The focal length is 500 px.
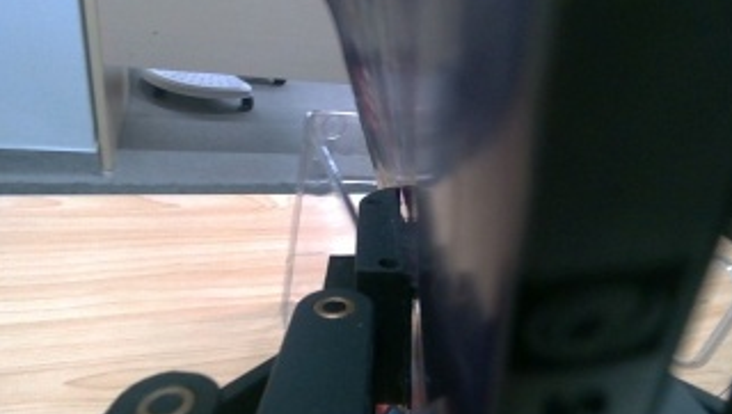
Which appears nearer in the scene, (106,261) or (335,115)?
(335,115)

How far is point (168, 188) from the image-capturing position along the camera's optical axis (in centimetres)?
146.7

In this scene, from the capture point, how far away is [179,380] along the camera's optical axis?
6.5cm

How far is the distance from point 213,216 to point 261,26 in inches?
43.74

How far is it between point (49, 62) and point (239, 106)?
2.526 feet

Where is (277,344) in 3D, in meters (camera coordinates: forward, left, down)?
(0.315, 0.056, 0.087)

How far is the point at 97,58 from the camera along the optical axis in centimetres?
129.2

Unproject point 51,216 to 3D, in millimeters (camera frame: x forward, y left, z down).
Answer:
(373, 235, 7)

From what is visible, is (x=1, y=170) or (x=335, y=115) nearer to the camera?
(x=335, y=115)

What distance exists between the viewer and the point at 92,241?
36.0cm

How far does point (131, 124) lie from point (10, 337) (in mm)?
1605

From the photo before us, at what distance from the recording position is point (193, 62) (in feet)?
4.560

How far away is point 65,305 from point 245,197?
170 millimetres

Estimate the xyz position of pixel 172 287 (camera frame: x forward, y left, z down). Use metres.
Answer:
(0.337, 0.130, 0.054)

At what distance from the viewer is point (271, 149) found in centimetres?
177.4

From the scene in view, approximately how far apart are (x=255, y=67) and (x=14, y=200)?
1142 millimetres

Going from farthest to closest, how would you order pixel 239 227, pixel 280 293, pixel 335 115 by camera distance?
1. pixel 239 227
2. pixel 280 293
3. pixel 335 115

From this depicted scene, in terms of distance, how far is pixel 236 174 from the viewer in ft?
5.251

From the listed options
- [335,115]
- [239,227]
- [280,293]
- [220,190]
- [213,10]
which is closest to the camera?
[335,115]

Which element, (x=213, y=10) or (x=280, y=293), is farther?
(x=213, y=10)

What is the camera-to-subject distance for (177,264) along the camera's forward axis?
35.7cm

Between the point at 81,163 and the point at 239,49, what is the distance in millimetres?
565

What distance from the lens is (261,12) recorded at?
1361mm
